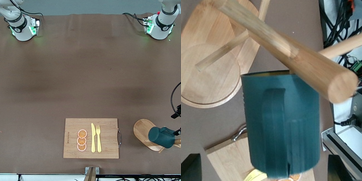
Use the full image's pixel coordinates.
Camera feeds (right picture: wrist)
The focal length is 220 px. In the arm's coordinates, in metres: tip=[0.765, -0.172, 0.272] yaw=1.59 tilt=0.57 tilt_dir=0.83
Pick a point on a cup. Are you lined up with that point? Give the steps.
Cup: at (282, 128)
Spot straight below the gripper: (207, 58)
Error right in the image ≈ 0.026 m
Error up in the image ≈ 0.011 m (measured parallel to the ground, though from here the point appears below the landing spot)
Image right, in the arm's axes = (cos(yaw), sin(yaw)) = (cos(1.59), sin(1.59)) = (-0.019, 1.000)
Image up, in the arm's axes = (-sin(yaw), cos(yaw)) = (-1.000, -0.019)
Move = error right × image right + error up × image up = 0.026 × (-0.019, 1.000) + 0.011 × (-1.000, -0.019) = (-0.011, 0.026) m
Target = tip + move = (0.765, -0.172) + (-0.011, 0.026) = (0.754, -0.146) m
Distance to move = √((-0.011)² + 0.026²) = 0.028 m
Lined up (within 0.02 m)? 0.028 ≥ 0.02, so no
